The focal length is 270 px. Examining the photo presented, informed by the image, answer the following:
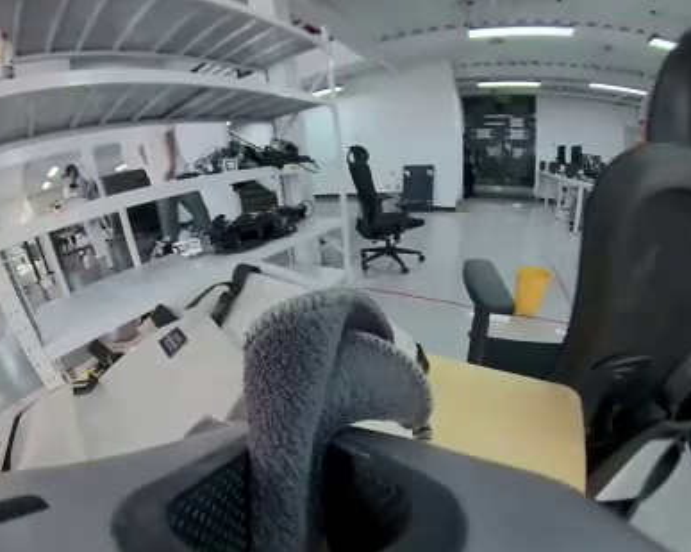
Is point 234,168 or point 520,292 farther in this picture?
point 520,292

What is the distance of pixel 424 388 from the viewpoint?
101 millimetres

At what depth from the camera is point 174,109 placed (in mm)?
1134

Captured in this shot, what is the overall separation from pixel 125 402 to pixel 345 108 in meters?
5.99

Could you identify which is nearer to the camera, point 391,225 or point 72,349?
point 72,349

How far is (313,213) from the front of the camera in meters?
2.17

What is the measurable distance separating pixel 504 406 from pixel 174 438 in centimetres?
33.1

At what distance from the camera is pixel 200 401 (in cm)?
19.8

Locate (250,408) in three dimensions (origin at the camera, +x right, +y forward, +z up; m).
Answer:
(-0.028, 0.074, -0.041)

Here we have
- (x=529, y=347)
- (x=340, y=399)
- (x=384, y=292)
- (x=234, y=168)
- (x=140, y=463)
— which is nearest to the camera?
(x=140, y=463)

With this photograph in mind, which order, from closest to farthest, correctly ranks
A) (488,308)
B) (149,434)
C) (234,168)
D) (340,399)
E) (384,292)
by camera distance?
(340,399) < (149,434) < (488,308) < (234,168) < (384,292)

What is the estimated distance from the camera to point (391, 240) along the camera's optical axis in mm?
2833

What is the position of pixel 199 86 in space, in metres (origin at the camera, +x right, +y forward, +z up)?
(-0.564, 0.877, 0.792)

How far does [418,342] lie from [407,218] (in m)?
1.25

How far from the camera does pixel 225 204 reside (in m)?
4.05

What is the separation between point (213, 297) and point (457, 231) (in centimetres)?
394.6

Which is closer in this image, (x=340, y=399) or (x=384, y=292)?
(x=340, y=399)

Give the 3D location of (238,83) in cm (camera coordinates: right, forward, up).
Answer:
(-45.1, 101.9, 88.8)

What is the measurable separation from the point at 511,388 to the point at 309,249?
2277mm

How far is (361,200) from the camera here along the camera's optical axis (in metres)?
2.43

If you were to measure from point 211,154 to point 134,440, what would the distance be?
133.5 cm

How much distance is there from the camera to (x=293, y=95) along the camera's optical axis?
4.487 ft

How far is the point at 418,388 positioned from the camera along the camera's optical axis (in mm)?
100
